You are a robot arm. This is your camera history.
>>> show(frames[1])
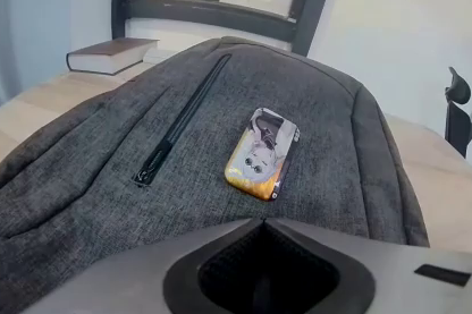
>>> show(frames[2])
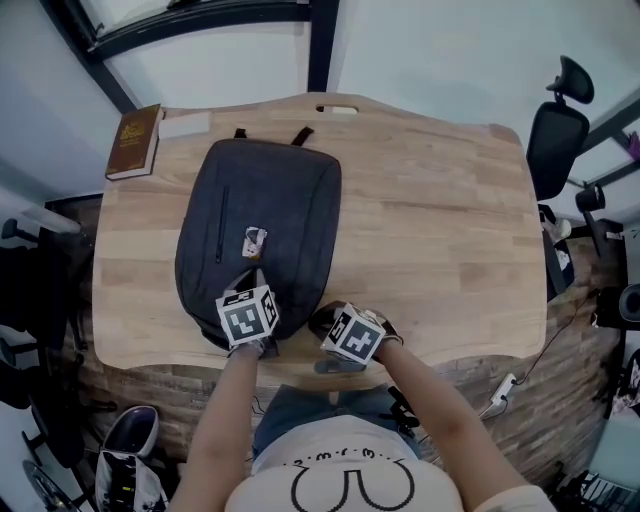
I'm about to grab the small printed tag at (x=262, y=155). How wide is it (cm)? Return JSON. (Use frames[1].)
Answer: {"estimate_cm": 4.0}
